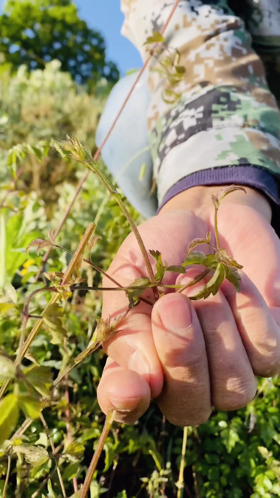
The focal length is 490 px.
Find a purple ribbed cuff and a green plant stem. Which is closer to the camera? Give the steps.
Purple ribbed cuff: at (228, 177), depth: about 34.3 cm
Green plant stem: at (124, 210), depth: about 20.7 cm
Compare the depths: 20.7 < 34.3
Closer: green plant stem
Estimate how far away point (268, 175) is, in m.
0.35
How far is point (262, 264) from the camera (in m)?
0.27
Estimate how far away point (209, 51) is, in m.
0.41
